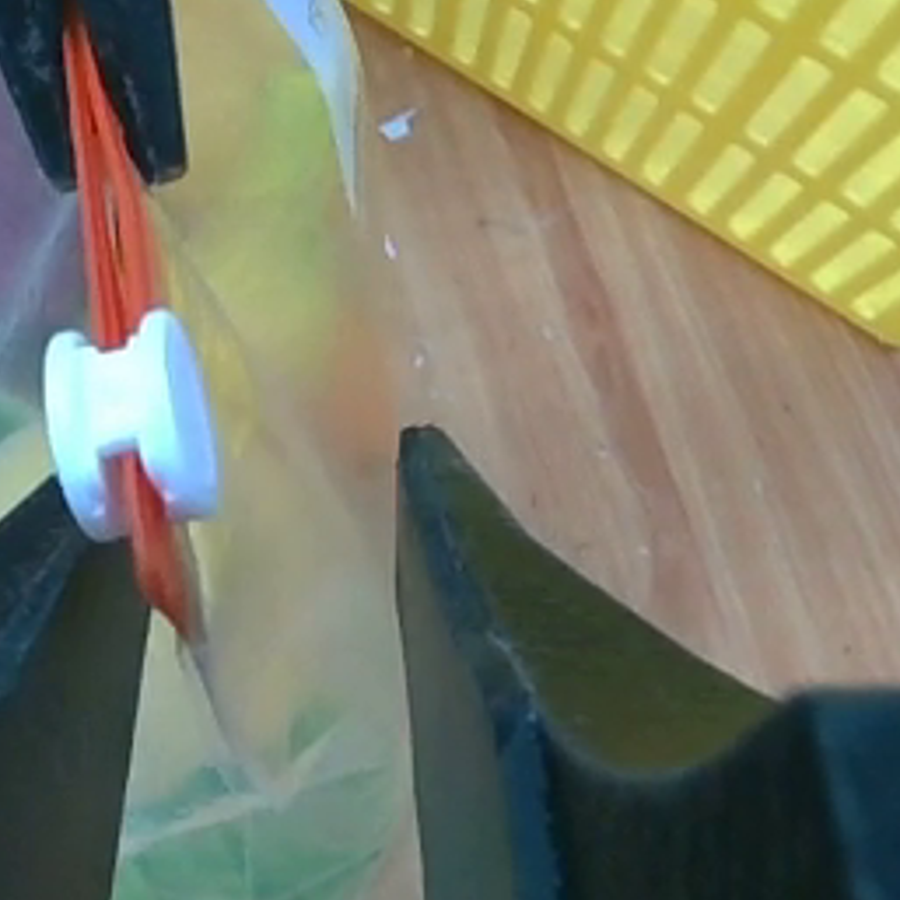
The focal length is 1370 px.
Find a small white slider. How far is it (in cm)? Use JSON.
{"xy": [127, 397], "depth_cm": 11.3}
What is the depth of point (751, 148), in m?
0.362
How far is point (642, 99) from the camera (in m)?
0.378
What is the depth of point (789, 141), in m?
0.348
